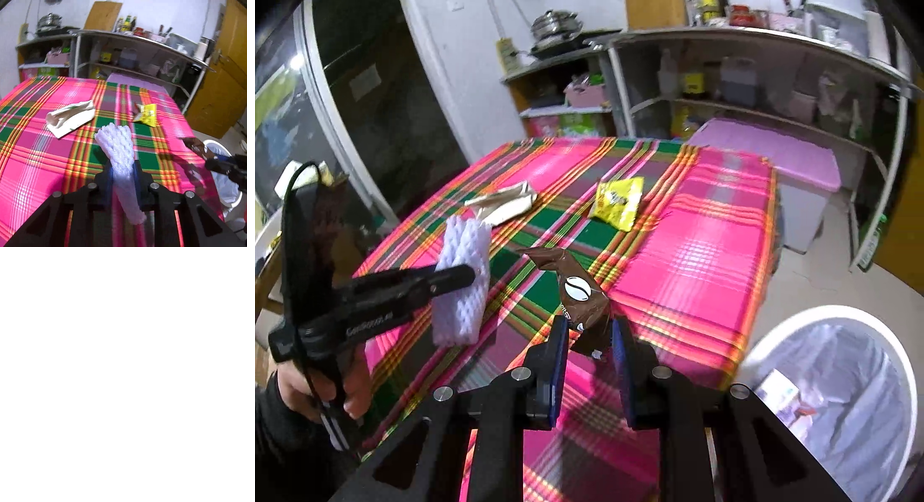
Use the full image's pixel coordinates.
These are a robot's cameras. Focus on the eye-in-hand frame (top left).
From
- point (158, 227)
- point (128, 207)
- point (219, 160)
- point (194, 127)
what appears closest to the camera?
point (158, 227)

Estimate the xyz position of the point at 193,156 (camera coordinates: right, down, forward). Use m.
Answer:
(0.150, 0.067, 0.209)

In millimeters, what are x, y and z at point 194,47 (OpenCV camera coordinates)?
(660, -728, 773)

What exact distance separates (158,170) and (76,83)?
34.4 cm

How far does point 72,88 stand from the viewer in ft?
1.039

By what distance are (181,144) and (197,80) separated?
0.850 metres

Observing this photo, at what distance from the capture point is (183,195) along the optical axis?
0.210 feet

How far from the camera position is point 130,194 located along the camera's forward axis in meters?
0.095

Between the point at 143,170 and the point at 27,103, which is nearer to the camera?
the point at 143,170

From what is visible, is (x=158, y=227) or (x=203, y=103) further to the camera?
(x=203, y=103)

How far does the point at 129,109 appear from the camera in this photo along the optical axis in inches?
11.32

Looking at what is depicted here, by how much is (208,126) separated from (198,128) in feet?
0.495

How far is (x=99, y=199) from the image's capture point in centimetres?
6.5

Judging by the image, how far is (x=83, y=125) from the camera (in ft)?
0.693

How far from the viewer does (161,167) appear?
0.576ft

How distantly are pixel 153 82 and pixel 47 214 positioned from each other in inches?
48.59

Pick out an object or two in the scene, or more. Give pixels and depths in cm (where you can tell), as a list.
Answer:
- white foam net sleeve [119, 152]
- yellow door [230, 76]
- yellow snack packet [147, 115]: 24.1 cm
- pink plaid tablecloth [30, 152]: 14.0 cm
- cream paper bag [70, 117]: 19.3 cm

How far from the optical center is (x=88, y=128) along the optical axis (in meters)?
0.209
